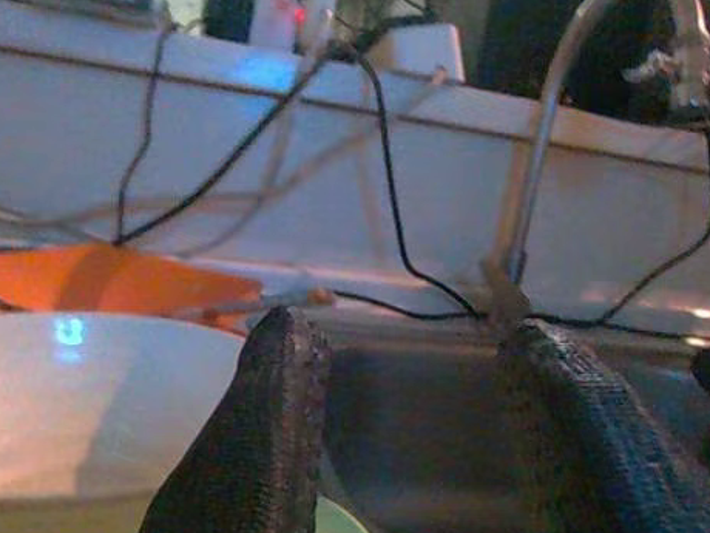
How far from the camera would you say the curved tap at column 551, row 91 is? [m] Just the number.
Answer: 0.613
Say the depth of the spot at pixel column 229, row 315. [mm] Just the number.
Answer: 364
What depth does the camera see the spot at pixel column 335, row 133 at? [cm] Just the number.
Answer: 63.1
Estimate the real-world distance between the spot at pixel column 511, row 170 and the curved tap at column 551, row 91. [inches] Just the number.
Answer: 3.8
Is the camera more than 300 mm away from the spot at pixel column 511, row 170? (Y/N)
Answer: Y.
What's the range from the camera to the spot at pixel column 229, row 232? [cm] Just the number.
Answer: 62.7
